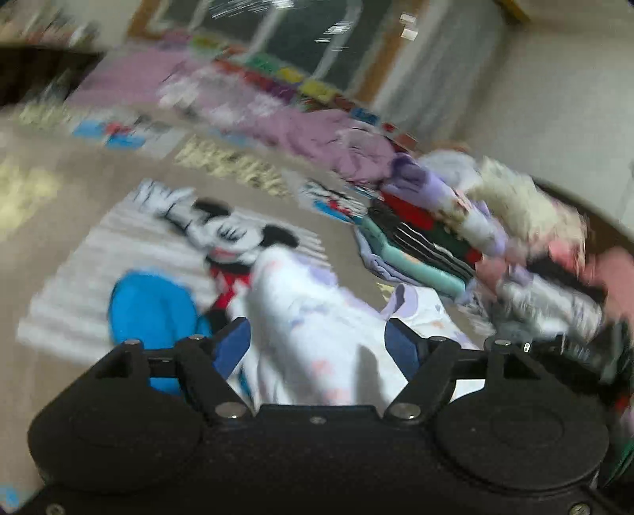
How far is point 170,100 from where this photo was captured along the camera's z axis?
100.9cm

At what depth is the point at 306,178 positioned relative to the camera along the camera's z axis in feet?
3.210

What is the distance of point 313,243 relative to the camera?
47.9 centimetres

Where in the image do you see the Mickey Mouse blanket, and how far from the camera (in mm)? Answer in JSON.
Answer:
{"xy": [222, 233], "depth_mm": 361}

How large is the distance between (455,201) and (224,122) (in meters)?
1.039

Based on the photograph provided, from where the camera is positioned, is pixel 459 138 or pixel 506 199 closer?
pixel 506 199

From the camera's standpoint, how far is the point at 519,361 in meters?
0.073

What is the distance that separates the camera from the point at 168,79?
103.4cm

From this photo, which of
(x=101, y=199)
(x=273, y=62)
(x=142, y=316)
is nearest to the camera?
(x=142, y=316)

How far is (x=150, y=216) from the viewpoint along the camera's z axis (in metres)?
0.311

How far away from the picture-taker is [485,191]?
3.132 feet

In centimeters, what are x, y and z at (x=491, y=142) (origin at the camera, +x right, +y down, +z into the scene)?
(118.0, -77.3, 166.1)

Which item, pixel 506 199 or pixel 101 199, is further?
pixel 506 199

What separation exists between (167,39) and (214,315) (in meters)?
1.684

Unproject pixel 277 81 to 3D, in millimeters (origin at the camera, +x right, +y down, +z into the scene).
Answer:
(-231, -981, 1443)

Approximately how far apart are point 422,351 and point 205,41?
175.0cm

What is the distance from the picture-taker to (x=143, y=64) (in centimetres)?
101.1

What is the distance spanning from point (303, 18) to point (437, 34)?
0.894 m
